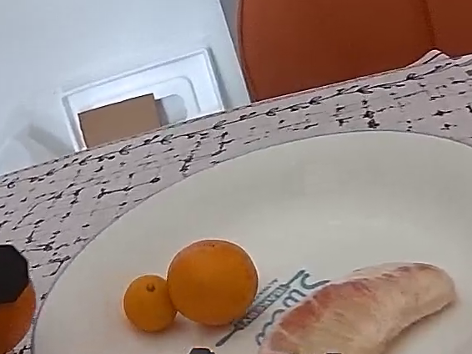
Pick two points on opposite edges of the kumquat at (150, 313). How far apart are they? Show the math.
Physical size ≈ 2.5 cm
Edge pixels: (137, 277), (158, 333)
Size in the image = √((158 − 137)² + (333 − 277)²) = 60 px
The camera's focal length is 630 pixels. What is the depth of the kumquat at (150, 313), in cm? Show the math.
Distance from the camera = focal length × physical size ÷ size in the image = 630 × 2.5 ÷ 60 = 26.2 cm
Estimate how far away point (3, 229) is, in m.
0.439
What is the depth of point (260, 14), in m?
0.682
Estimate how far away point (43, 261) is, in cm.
37.1
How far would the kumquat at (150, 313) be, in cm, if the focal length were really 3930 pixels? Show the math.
Distance from the camera = focal length × physical size ÷ size in the image = 3930 × 2.5 ÷ 60 = 163.8 cm
